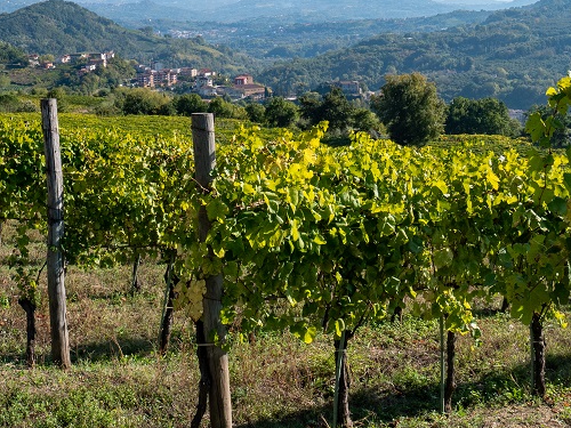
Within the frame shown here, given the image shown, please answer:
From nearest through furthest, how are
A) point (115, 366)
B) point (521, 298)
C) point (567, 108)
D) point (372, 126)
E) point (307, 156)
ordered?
point (567, 108) < point (521, 298) < point (307, 156) < point (115, 366) < point (372, 126)

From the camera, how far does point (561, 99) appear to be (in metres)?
2.68

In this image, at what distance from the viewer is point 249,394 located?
7140 millimetres

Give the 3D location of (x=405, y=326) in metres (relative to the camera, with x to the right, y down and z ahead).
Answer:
(1.70, 1.60, 9.66)

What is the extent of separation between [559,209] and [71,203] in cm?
700

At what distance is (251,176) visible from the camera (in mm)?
5555

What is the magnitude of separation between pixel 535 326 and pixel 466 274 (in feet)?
5.07

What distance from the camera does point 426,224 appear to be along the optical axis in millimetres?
6603

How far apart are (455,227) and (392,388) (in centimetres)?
210

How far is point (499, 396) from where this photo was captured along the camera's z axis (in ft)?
25.0

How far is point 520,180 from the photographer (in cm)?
683

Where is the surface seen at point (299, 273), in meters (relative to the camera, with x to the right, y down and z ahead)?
(0.13, 0.53, 6.08)

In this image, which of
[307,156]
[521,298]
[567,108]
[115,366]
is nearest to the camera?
[567,108]

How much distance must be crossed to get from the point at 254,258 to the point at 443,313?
6.68ft

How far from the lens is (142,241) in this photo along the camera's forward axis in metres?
8.80

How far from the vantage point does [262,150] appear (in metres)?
7.01

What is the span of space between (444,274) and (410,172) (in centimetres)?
204

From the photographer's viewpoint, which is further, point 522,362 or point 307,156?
point 522,362

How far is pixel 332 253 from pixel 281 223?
1.04 m

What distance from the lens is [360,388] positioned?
764 cm

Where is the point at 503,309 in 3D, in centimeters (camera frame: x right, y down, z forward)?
(349, 154, 1100)

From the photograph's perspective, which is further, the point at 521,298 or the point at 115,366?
the point at 115,366

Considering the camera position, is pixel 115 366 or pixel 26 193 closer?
pixel 115 366
